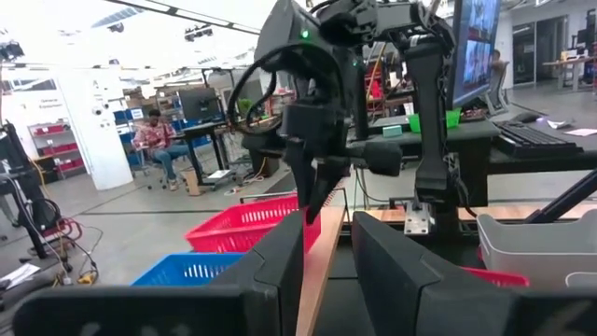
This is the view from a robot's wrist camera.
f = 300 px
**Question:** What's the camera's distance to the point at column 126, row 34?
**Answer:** 455.7 cm.

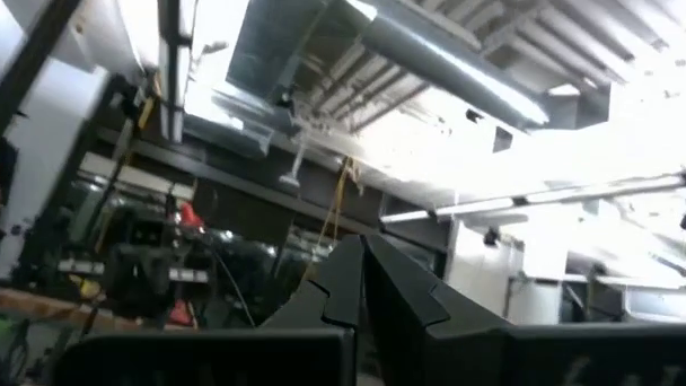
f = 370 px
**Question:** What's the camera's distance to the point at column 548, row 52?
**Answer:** 241.7 cm.

